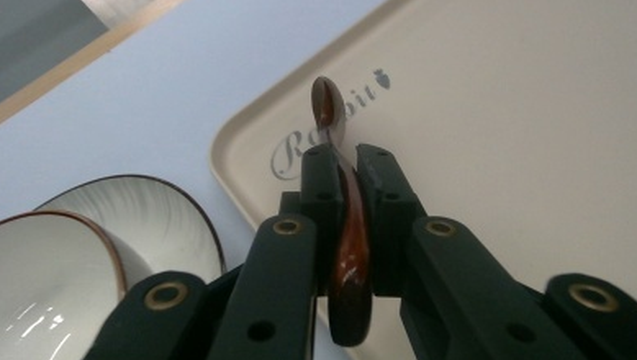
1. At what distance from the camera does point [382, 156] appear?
11.2 cm.
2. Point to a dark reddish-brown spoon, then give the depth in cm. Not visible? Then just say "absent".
[349, 233], 8.6 cm
